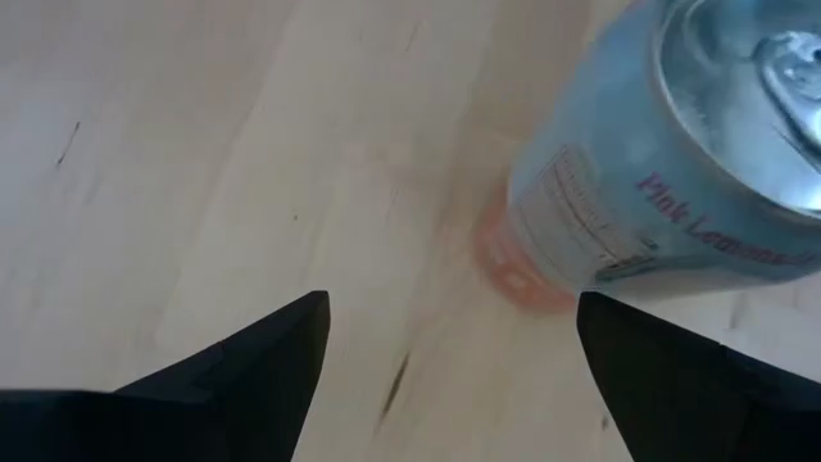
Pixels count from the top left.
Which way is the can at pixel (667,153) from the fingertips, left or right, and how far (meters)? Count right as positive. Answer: +0.034
